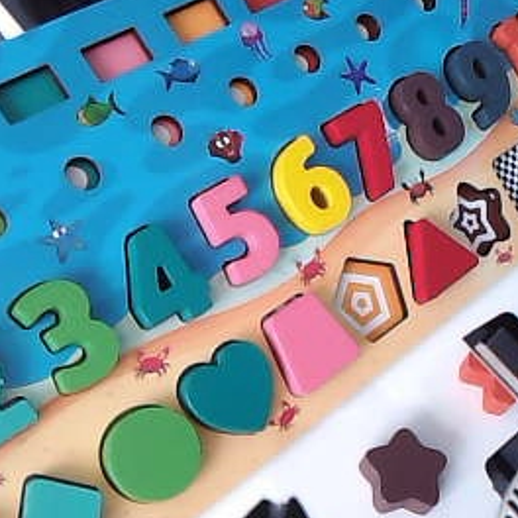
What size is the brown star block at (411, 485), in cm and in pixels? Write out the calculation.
Actual size ~ 3.0 cm
Edges: (386, 446), (428, 510)
Size in the image = sqrt((428 - 386)**2 + (510 - 446)**2) = 77 px
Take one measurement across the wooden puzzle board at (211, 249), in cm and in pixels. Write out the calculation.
Actual size ~ 17.7 cm
Edges: (43, 28), (333, 409)
Size in the image = sqrt((333 - 43)**2 + (409 - 28)**2) = 479 px
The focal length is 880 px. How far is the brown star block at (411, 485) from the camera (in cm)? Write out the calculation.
Distance = focal length * actual size / size in the image = 880 * 3.0 / 77 = 34.3 cm
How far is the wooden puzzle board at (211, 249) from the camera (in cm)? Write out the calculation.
Distance = focal length * actual size / size in the image = 880 * 17.7 / 479 = 32.5 cm
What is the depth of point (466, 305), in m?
0.393
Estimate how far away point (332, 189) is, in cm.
36.2
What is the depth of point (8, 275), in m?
0.304
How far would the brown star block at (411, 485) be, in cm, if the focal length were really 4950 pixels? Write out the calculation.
Distance = focal length * actual size / size in the image = 4950 * 3.0 / 77 = 192.9 cm
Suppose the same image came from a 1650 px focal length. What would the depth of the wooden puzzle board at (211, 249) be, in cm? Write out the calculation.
Distance = focal length * actual size / size in the image = 1650 * 17.7 / 479 = 61.0 cm
